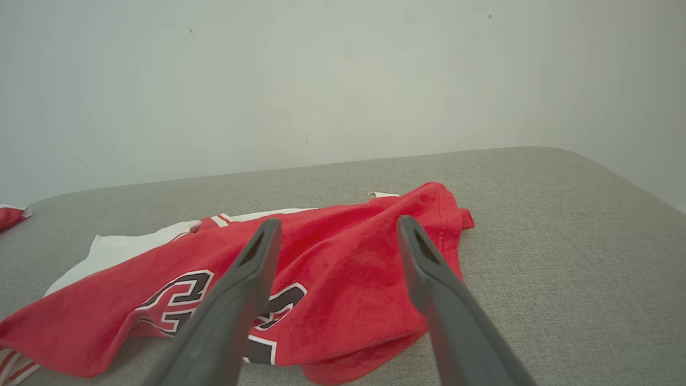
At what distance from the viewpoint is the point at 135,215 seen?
1.291ft

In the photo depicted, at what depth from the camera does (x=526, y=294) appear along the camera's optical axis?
0.211m

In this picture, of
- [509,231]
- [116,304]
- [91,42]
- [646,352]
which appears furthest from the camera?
[91,42]

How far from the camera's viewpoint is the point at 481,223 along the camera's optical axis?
28.9 cm

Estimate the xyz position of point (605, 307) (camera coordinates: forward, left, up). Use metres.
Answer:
(0.196, -0.192, -0.083)

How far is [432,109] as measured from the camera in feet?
2.016

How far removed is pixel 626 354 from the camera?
0.546 feet

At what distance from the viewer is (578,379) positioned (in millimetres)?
159

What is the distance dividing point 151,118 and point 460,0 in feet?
2.216

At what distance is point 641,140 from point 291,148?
763 mm

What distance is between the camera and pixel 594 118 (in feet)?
1.947

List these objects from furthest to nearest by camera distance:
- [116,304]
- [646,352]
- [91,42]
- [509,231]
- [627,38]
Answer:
[91,42], [627,38], [509,231], [116,304], [646,352]

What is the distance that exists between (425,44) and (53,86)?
2.645 ft

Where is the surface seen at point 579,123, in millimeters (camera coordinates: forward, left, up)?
(599, -495, 147)

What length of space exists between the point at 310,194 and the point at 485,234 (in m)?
0.216

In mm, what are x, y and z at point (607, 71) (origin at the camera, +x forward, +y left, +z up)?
(555, -514, 237)

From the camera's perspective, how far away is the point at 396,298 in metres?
0.188

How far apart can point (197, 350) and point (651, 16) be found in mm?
825

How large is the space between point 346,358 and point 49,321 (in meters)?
0.227

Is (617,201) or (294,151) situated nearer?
(617,201)

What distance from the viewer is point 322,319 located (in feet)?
0.586

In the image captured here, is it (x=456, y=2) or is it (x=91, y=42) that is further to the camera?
(x=91, y=42)

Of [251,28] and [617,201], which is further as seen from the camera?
[251,28]
